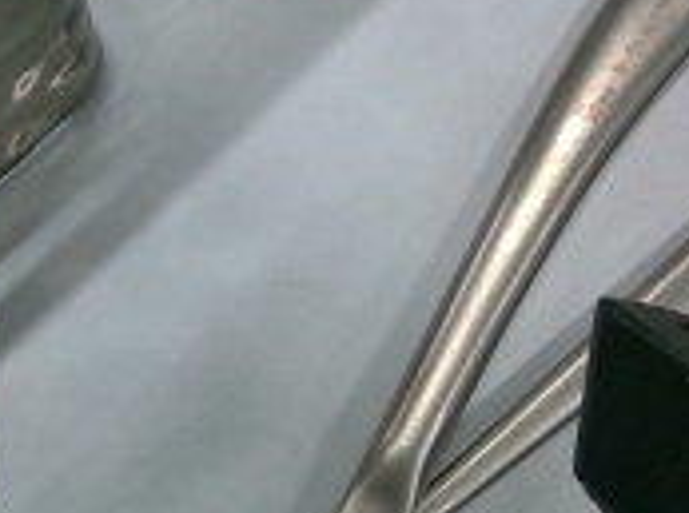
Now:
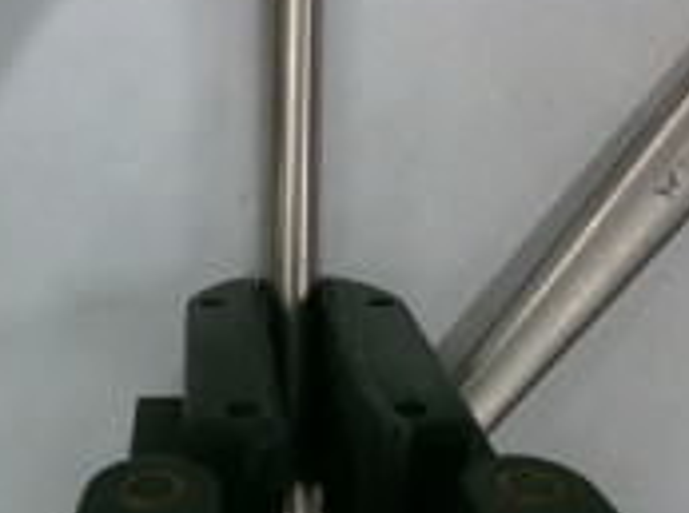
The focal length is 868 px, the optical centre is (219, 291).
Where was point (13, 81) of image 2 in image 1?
[265, 119]
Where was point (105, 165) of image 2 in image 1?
[316, 186]
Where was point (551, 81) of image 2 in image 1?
[642, 188]
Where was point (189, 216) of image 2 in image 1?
[368, 232]
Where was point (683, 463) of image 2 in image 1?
out of view
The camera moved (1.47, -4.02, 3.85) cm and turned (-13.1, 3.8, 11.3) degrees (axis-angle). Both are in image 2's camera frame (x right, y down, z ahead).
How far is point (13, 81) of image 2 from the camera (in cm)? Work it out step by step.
Same point in image 1: (265, 119)
Lens distortion: small
Corrected for the turn = (265, 119) rotated by (13.1, -3.8, -11.3) degrees = (151, -100)
Parallax in y = -100 - 81 = -181 px
Pixels from centre = -100 - 291 = -391 px
Depth = (focal length × move down - pixels from centre × move ahead) / parallax = (868 × (-4.02) - (-391) × 3.85) / (-181) = (-3489.36 - (-1505.35)) / (-181) = -1984.01 / (-181) = 11.0 cm
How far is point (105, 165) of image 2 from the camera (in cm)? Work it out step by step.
Same point in image 1: (316, 186)
Lens distortion: small
Corrected for the turn = (316, 186) rotated by (13.1, -3.8, -11.3) degrees = (218, -35)
Parallax in y = -35 - 165 = -200 px
Pixels from centre = -35 - 291 = -326 px
Depth = (focal length × move down - pixels from centre × move ahead) / parallax = (868 × (-4.02) - (-326) × 3.85) / (-200) = (-3489.36 - (-1255.1)) / (-200) = -2234.26 / (-200) = 11.2 cm
